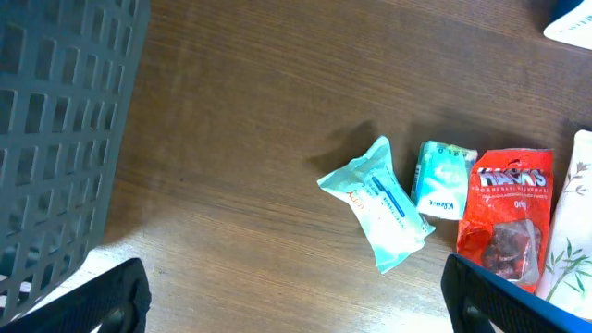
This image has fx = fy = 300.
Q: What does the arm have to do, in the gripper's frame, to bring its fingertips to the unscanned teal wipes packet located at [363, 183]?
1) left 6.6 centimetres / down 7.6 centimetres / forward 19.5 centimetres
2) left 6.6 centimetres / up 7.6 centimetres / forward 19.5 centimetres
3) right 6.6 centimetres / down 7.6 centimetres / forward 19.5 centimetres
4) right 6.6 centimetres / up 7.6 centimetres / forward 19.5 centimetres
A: 3)
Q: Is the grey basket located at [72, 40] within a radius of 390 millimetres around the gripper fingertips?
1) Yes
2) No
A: 1)
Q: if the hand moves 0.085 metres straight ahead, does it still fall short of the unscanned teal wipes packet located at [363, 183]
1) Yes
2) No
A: 1)
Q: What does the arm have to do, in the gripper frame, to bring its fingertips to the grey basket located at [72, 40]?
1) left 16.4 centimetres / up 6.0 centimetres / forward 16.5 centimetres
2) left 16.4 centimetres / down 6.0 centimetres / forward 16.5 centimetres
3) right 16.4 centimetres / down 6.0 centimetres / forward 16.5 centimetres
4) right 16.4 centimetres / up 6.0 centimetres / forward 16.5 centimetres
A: 1)
